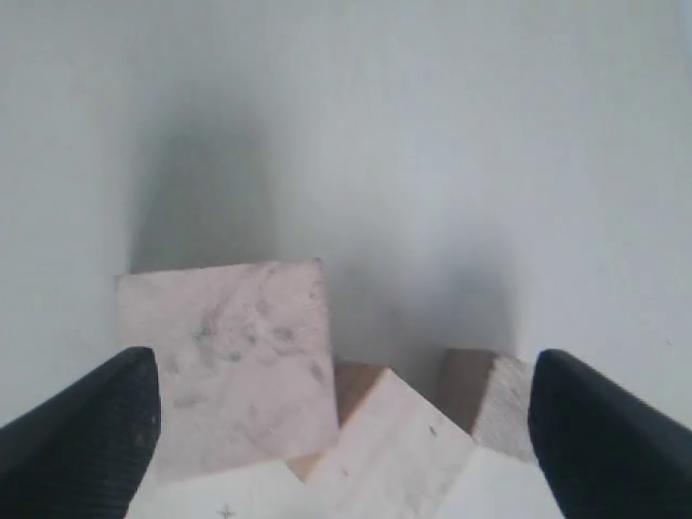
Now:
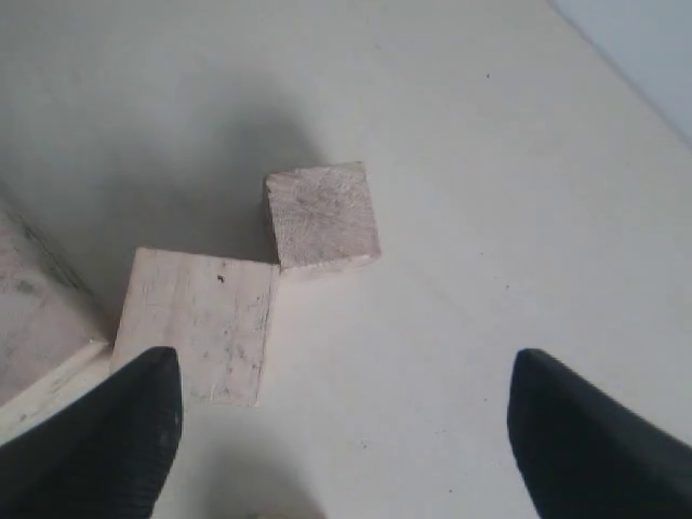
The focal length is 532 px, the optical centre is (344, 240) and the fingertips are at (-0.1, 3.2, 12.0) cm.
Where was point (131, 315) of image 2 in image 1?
[356, 423]
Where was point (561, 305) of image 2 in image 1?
out of view
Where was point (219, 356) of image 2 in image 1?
[399, 500]
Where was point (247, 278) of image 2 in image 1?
[450, 442]
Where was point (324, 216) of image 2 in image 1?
[523, 414]
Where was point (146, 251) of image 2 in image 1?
[391, 374]
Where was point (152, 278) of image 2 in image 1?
[385, 400]
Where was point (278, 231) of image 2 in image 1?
[483, 408]
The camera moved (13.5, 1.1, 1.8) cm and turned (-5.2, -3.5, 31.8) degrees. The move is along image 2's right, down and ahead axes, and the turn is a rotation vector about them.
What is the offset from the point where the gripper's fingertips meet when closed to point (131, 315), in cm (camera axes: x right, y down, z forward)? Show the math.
In image 1: (356, 423)
Lens distortion: small
Without the rotation = (356, 423) rotated by (5.2, 3.5, -31.8) degrees = (467, 333)
Disparity in x = 467 - 131 = 336 px
Pixels from centre = 467 - 344 = 123 px
Depth = (focal length × move right - pixels from centre × move ahead) / disparity = (532 × 13.5 - 123 × 1.8) / 336 = (7182 - 221.4) / 336 = 6960.6 / 336 = 20.7 cm
Right of the camera = (x - centre x) × depth / focal length = (131 - 344) × 20.7 / 532 = -8.3 cm
Down from the camera = (y - centre y) × depth / focal length = (315 - 240) × 20.7 / 532 = 2.9 cm
Offset = (right, down, depth) - fingertips = (-8.3, 2.9, 20.7) - (-0.1, 3.2, 12.0) = (-8.2, -0.3, 8.7) cm
Between the fingers? no
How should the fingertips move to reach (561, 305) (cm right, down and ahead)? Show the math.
In image 1: out of view, so can't triangulate
Estimated depth ≈ 30.8 cm
Right of the camera = (x - centre x) × depth / focal length = (561 - 344) × 30.8 / 532 = 12.6 cm
Down from the camera = (y - centre y) × depth / focal length = (305 - 240) × 30.8 / 532 = 3.8 cm
Offset = (right, down, depth) - fingertips = (12.6, 3.8, 30.8) - (-0.1, 3.2, 12.0) = (12.7, 0.6, 18.8) cm
Between the fingers? no
